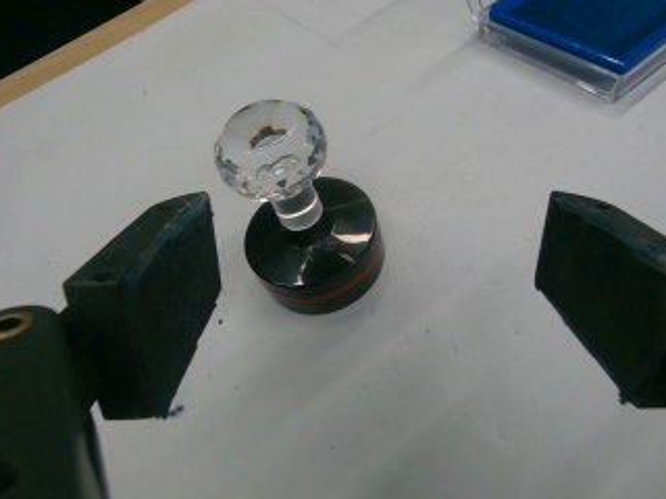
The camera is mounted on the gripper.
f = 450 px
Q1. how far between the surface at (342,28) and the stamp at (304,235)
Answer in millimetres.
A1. approximately 189 millimetres

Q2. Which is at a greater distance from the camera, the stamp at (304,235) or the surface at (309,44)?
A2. the surface at (309,44)

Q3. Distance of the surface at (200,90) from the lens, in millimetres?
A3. approximately 287 millimetres

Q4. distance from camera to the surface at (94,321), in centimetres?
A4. approximately 7.3 centimetres

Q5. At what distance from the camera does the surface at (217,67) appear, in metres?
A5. approximately 0.298 metres

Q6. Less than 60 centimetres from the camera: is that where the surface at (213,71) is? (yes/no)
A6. yes

